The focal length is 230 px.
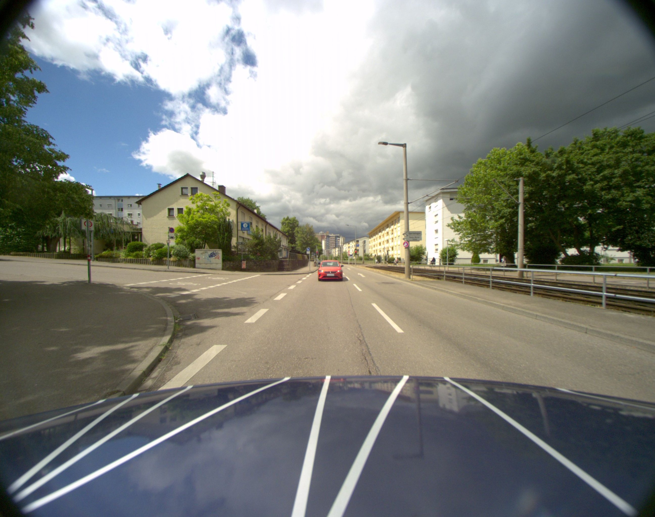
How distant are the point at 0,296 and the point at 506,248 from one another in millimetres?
32306

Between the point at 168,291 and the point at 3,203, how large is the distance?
200 inches

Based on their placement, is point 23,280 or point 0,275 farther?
point 0,275

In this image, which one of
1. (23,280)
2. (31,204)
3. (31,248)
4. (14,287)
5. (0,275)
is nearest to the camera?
(31,204)

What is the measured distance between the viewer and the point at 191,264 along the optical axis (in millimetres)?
19232

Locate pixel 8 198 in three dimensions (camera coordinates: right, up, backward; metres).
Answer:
(-9.01, 1.75, -6.47)

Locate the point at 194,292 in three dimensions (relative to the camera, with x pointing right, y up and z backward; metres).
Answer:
(-5.99, -1.41, -10.27)

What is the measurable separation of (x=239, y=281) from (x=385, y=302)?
10235mm

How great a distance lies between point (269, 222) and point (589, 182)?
36.0 metres

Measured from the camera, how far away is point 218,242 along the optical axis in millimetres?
20488

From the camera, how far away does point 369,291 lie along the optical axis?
1128cm

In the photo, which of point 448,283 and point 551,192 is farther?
point 551,192

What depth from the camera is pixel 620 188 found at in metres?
17.1

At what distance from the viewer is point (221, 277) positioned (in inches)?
652

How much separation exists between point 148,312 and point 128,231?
83.0 feet

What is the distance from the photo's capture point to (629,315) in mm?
6313

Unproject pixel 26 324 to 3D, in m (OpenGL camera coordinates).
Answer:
(-6.76, -1.41, -5.14)

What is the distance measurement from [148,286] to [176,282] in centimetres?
185

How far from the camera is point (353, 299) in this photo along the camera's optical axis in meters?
9.26

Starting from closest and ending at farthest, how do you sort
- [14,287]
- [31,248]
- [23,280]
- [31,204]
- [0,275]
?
[31,204]
[14,287]
[23,280]
[0,275]
[31,248]

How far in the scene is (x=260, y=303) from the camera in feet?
28.1

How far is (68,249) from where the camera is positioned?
24023 millimetres

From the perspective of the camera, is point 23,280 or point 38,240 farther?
point 38,240
